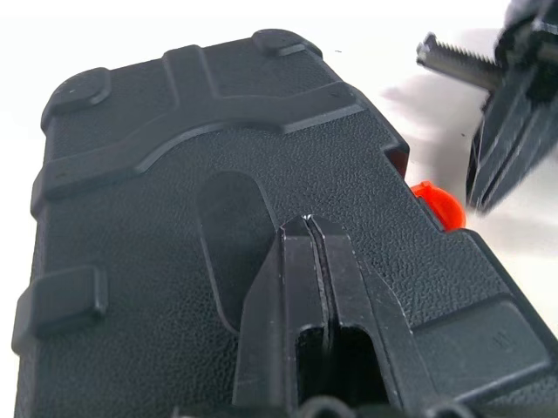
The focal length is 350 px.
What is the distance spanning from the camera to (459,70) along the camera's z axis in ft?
0.612

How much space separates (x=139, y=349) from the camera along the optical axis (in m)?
0.086

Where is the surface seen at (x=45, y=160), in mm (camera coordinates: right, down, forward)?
(-88, -19, 129)

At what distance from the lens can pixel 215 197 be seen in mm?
112

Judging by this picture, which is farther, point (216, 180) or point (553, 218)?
point (553, 218)

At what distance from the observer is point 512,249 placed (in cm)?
14.9

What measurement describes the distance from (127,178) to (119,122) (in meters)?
0.033

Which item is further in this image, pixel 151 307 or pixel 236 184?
pixel 236 184

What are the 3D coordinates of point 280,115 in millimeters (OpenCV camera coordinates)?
(1, -36, 131)

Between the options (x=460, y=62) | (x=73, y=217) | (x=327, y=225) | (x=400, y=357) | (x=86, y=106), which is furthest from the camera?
(x=460, y=62)

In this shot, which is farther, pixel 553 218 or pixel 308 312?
pixel 553 218

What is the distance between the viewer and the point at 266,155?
0.400 feet

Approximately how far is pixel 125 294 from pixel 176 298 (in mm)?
15

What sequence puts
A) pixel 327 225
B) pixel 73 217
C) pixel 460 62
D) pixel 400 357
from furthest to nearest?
pixel 460 62, pixel 73 217, pixel 327 225, pixel 400 357

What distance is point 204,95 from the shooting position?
0.465ft

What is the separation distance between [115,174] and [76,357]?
0.195ft

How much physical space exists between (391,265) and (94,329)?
8.1cm

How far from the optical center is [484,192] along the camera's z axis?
14.7cm

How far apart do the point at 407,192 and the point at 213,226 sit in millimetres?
63

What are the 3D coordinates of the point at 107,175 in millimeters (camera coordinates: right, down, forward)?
(-59, -12, 118)

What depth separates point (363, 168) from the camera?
4.60 inches

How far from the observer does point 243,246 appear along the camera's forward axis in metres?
0.102
